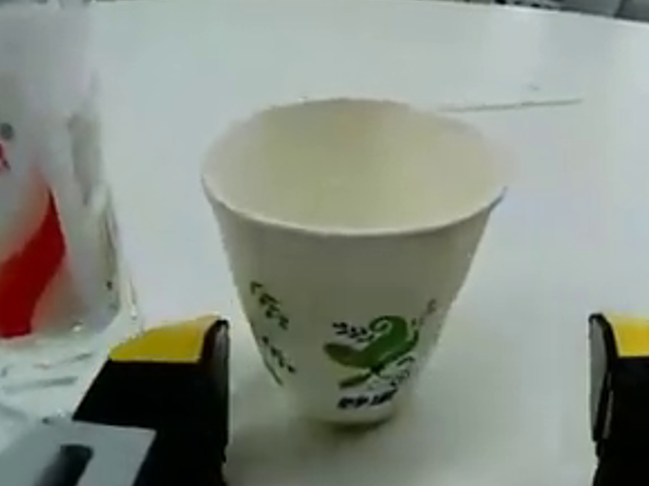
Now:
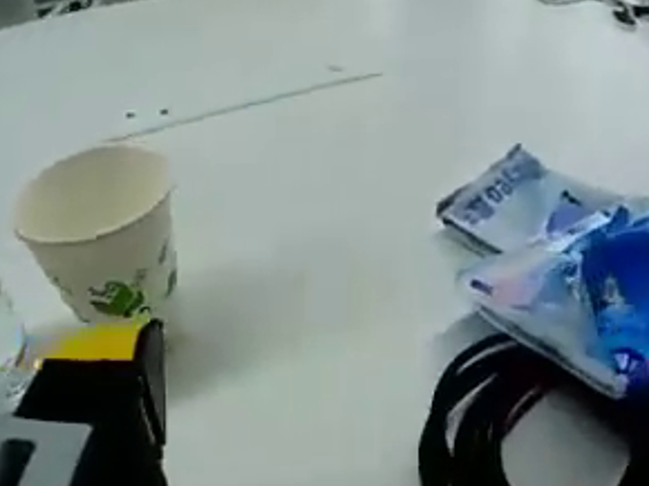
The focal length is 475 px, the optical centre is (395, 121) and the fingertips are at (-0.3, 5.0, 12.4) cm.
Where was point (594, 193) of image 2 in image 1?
out of view
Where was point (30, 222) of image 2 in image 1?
[236, 184]
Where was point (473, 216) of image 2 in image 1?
out of view
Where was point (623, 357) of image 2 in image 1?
out of view
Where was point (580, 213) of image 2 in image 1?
out of view
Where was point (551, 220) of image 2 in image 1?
out of view
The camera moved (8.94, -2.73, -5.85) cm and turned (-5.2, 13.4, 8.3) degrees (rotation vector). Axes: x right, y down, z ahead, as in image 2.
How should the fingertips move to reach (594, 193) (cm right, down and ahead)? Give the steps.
Same point in image 1: out of view, so can't triangulate
Depth ~ 31.4 cm
Right of the camera ~ 14.1 cm
Down from the camera ~ 5.1 cm
Offset = (right, down, depth) - fingertips = (14.1, 5.1, 31.4) - (-0.3, 5.0, 12.4) = (14.4, 0.1, 19.0) cm
Between the fingers? no
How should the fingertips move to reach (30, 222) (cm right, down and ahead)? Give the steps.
Same point in image 1: (236, 184)
Lens distortion: too large to triangulate
Depth ~ 14.6 cm
Right of the camera ~ -14.7 cm
Down from the camera ~ 4.1 cm
Offset = (right, down, depth) - fingertips = (-14.7, 4.1, 14.6) - (-0.3, 5.0, 12.4) = (-14.4, -0.9, 2.2) cm
Between the fingers? no
